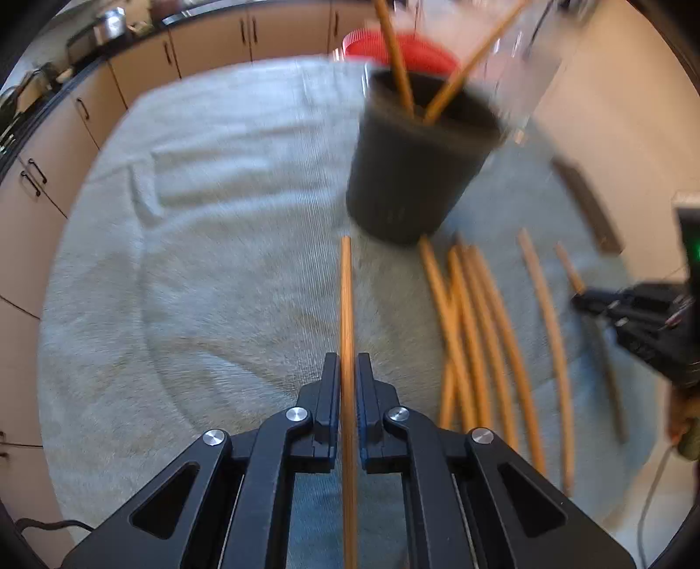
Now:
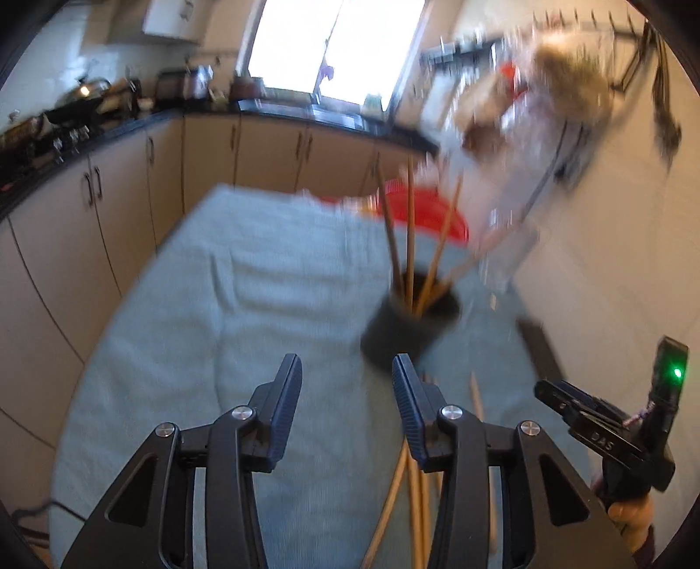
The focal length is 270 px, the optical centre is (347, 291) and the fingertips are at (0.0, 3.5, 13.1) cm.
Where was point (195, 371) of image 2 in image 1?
[122, 331]
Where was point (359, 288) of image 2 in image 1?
[332, 130]
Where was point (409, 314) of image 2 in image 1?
[411, 122]
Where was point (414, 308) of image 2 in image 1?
[420, 114]
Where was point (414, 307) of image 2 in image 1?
[419, 112]
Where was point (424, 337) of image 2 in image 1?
[452, 159]
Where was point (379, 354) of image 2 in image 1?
[379, 220]
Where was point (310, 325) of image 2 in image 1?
[264, 200]
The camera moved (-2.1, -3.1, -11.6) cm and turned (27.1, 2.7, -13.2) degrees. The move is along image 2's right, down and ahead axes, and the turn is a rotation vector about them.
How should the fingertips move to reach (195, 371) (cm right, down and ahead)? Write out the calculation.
Match in image 1: (122, 331)
Lens distortion: too large to triangulate
Depth by eye: about 22.7 cm
Right of the camera: about -15.1 cm
Down from the camera: about 7.9 cm
From the fingertips = (right, down, depth) - fingertips = (-15.1, 7.9, 22.7) - (0.0, 3.5, 13.1) = (-15.1, 4.4, 9.6) cm
Between the fingers? no
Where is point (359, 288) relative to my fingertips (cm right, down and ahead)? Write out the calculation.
Match in image 1: (332, 130)
Lens distortion: too large to triangulate
Depth by eye: about 39.3 cm
Right of the camera = (x - centre x) * depth / focal length = (359 - 347) * 39.3 / 270 = 1.7 cm
Down from the camera = (y - centre y) * depth / focal length = (288 - 291) * 39.3 / 270 = -0.4 cm
From the fingertips = (right, down, depth) - fingertips = (1.7, -0.4, 39.3) - (0.0, 3.5, 13.1) = (1.7, -3.9, 26.2) cm
Between the fingers? no
